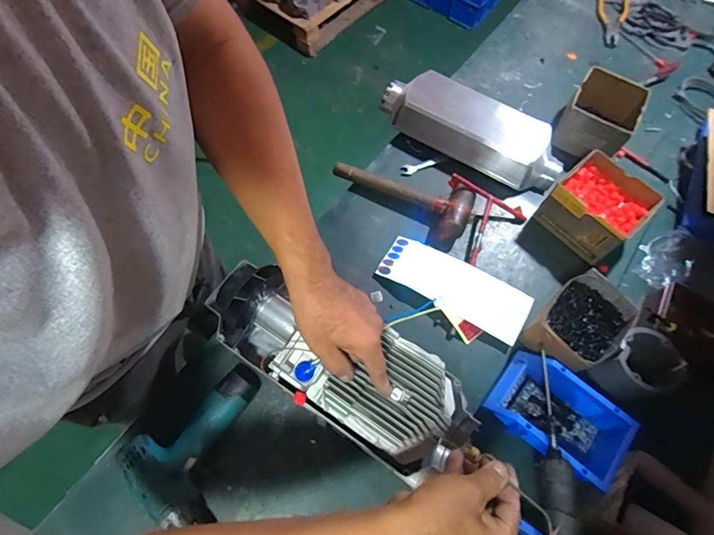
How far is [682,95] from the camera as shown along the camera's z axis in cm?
99.1

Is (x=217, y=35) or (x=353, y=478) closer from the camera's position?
(x=217, y=35)

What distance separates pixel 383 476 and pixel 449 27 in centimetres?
220.8

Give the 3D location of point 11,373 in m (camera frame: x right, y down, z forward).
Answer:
(-0.184, 0.057, 0.223)

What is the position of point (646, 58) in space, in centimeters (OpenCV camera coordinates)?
(73.3, -53.1, 106.1)

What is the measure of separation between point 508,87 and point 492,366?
667 mm

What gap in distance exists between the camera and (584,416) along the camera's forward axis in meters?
0.660

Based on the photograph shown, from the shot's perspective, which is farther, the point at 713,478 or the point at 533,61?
the point at 533,61

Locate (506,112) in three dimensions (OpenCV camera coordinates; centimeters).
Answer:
(30.5, -31.6, 85.5)

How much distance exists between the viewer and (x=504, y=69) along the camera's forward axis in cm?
100.3

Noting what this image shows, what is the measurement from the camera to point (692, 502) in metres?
0.550

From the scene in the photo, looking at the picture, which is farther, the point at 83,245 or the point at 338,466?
the point at 338,466

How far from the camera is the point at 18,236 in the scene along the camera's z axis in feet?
0.664

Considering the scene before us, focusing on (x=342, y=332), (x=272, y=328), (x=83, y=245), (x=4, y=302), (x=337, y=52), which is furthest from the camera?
(x=337, y=52)

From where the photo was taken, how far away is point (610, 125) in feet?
2.677

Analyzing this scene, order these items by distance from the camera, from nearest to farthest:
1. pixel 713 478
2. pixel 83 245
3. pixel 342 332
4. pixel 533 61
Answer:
pixel 83 245
pixel 342 332
pixel 713 478
pixel 533 61

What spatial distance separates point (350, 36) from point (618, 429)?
2.029 meters

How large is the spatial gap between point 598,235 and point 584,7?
2.612 feet

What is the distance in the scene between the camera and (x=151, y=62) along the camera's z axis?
254 millimetres

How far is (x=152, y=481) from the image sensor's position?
1.784ft

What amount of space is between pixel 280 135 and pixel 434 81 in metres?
0.597

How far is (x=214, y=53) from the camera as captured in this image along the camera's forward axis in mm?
336

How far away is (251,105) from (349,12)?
209.8 cm
